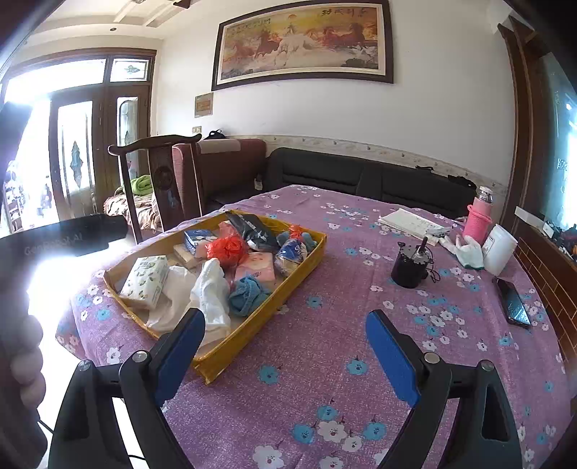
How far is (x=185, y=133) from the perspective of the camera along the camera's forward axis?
2.39 meters

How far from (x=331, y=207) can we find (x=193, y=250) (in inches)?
18.93

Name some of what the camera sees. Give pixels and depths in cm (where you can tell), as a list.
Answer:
- pink bottle (478, 217)
- wide horse painting (301, 43)
- white glove (467, 250): 40.3 cm
- red plastic bag (227, 249): 31.4 cm
- pink tissue pack (256, 271)
- purple flowered cloth (342, 325): 26.0 cm

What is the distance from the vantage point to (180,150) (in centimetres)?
120.2

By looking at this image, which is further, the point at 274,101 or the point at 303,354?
the point at 274,101

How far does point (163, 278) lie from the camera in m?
0.26

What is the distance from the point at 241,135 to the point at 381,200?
1.56m

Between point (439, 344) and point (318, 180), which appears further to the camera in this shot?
point (318, 180)

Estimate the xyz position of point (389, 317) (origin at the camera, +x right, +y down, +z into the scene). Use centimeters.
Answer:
(14.5, 9.5, 27.2)

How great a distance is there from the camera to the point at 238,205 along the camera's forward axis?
598 mm

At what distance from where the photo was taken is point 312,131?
176.8 cm

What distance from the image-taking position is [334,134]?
5.564ft

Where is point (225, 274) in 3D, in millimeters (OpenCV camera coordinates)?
(-84, 36, 302)

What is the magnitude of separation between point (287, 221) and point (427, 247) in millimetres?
362

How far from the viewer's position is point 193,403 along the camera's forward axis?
0.15 meters

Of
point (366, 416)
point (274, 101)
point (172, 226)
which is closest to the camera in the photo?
point (366, 416)

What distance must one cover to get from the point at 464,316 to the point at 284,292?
0.30m

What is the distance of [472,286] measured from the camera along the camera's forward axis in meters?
0.33
